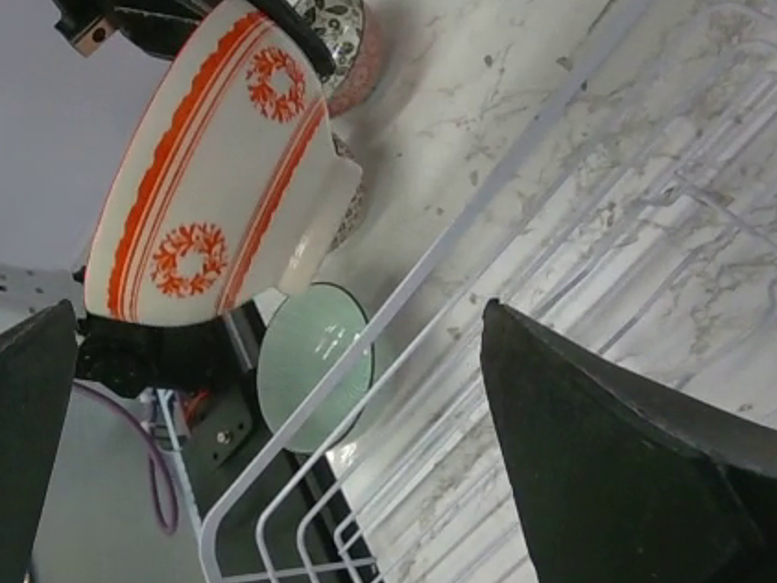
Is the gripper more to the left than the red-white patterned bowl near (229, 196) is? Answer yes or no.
no
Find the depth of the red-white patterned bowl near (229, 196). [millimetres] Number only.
194
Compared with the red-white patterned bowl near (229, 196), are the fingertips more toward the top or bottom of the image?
bottom
